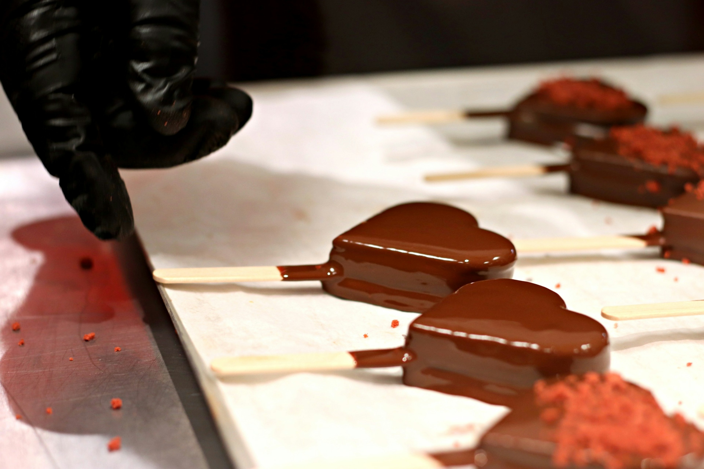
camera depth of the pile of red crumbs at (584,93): 58 cm.
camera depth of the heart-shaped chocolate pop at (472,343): 35 cm.
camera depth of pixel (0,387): 37 cm.
